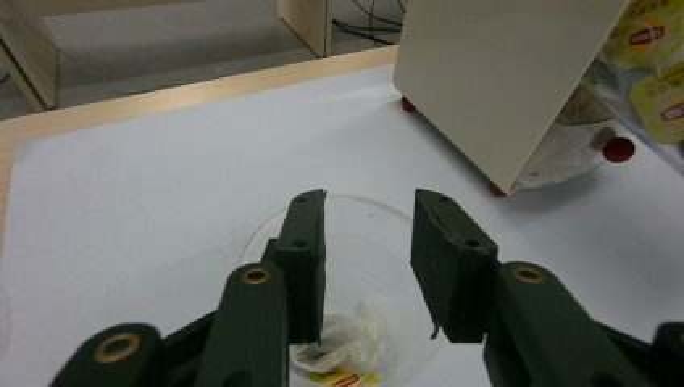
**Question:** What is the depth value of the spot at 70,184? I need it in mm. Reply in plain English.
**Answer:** The distance from the camera to the spot at 70,184 is 251 mm.

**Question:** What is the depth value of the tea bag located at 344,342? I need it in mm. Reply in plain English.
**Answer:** The distance from the camera to the tea bag located at 344,342 is 164 mm.

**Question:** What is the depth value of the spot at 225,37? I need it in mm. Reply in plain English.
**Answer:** The distance from the camera to the spot at 225,37 is 1832 mm.

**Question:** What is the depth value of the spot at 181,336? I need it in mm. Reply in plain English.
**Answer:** The distance from the camera to the spot at 181,336 is 65 mm.

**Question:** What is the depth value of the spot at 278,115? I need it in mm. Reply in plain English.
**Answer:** The distance from the camera to the spot at 278,115 is 324 mm.

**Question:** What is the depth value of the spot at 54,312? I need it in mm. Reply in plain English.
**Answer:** The distance from the camera to the spot at 54,312 is 191 mm.

